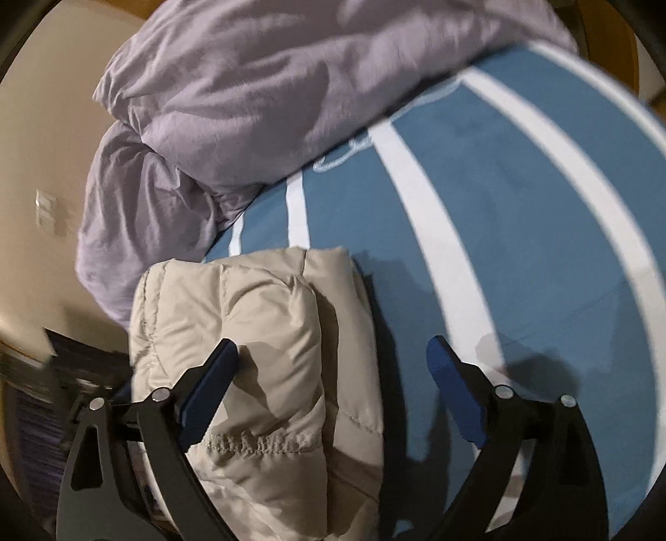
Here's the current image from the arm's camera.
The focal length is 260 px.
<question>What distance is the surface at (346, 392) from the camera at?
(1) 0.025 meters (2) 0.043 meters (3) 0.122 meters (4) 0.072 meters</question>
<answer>3</answer>
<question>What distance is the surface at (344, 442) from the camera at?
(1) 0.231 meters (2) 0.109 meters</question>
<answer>2</answer>
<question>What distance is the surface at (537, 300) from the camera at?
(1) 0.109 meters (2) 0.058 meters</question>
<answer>1</answer>
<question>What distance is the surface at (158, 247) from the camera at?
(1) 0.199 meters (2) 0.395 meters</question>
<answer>2</answer>
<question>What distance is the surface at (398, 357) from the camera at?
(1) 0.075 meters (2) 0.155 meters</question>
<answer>2</answer>
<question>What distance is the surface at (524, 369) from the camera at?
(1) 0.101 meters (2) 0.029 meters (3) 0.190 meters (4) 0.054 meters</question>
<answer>1</answer>
